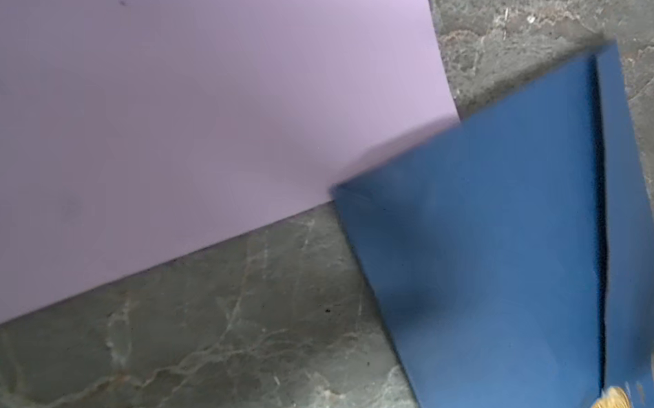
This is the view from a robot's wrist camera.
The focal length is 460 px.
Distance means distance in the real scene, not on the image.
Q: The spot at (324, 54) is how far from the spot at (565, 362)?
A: 11.5cm
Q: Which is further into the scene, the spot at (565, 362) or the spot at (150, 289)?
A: The spot at (565, 362)
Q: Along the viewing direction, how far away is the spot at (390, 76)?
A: 11.5cm
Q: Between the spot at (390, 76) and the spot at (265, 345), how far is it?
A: 6.7cm
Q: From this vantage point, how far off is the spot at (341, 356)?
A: 11.2cm
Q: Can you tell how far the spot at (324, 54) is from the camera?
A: 10.9cm
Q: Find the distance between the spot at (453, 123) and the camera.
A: 12.3cm
